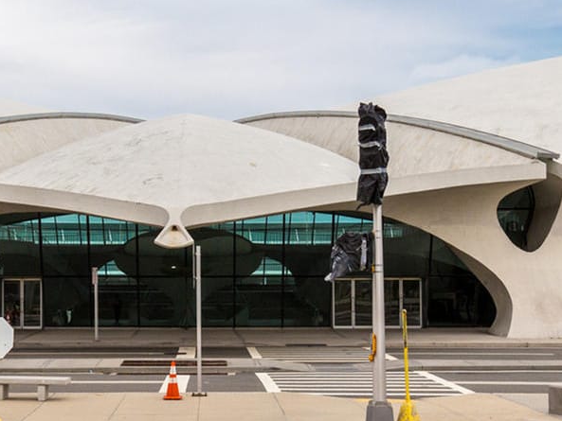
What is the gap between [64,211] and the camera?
1232 inches

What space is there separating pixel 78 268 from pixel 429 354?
17.2 m

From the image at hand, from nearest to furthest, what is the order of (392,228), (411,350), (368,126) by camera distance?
1. (368,126)
2. (411,350)
3. (392,228)

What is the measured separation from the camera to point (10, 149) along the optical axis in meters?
40.8

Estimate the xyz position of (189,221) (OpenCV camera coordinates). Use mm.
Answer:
(-3125, 425, 29461)

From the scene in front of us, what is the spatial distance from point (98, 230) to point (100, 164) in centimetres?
331

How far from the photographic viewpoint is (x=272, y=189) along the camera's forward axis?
3169 centimetres

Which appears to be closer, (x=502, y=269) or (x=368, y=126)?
(x=368, y=126)

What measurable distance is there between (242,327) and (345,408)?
955 inches

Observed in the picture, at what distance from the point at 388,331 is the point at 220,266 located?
7.53 metres

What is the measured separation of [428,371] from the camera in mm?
21707

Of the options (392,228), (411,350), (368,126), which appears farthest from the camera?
(392,228)

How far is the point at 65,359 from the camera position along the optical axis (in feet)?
81.1

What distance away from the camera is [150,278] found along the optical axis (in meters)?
38.2

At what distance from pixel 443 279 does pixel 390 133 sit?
6671 mm

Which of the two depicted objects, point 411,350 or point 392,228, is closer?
point 411,350

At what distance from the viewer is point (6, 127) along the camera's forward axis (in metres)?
41.6

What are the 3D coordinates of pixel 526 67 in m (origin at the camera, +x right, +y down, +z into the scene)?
(12.22, -7.05, 46.72)

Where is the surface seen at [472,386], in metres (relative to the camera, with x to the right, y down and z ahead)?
(3.98, 3.74, 18.66)

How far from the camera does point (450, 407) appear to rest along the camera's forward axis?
1471cm

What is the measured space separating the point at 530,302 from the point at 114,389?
63.4 feet

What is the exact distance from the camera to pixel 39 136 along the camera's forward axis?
142ft
